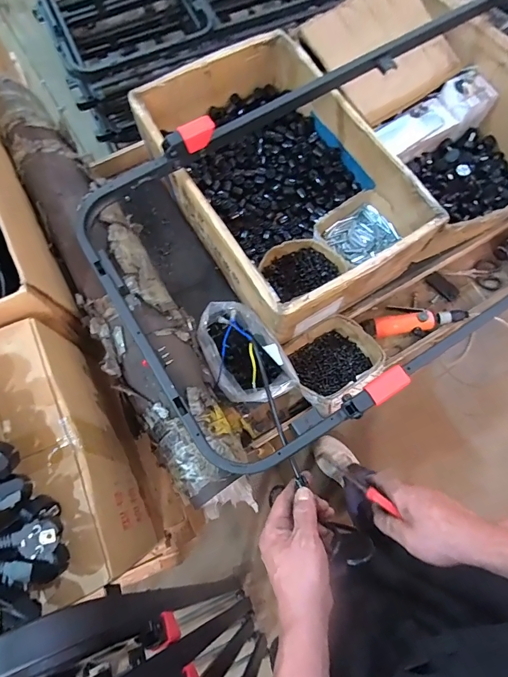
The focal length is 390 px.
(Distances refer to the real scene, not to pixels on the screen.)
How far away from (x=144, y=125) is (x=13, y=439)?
1.854 ft

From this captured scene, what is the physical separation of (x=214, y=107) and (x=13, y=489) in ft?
2.600

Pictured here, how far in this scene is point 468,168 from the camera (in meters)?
0.802

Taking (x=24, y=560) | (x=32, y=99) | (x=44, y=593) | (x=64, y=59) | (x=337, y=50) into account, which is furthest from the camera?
(x=64, y=59)

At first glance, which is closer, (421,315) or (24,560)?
(24,560)

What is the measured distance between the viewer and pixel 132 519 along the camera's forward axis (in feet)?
1.716

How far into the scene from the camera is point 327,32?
83.1cm

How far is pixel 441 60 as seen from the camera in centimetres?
82.0

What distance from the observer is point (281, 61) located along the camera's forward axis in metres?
0.803

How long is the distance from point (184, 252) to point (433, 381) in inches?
39.30

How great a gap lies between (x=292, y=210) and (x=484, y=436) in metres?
1.088

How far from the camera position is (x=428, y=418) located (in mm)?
1403

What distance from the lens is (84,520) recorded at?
0.434m

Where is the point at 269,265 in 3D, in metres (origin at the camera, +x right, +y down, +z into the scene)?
(0.030, -0.141, 0.749)

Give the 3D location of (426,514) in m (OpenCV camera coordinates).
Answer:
(0.195, 0.199, 0.439)

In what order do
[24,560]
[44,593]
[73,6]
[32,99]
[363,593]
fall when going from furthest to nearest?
[73,6] > [32,99] > [363,593] > [44,593] > [24,560]

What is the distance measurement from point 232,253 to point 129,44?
1678mm

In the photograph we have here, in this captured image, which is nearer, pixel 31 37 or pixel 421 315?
pixel 421 315

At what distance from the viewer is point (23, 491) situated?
16.14 inches

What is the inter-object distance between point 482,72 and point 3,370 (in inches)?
41.71

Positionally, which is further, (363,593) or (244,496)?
(363,593)

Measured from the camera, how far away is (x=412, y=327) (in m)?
0.755

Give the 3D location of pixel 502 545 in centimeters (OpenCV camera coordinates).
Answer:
(25.4, 21.2, 39.7)
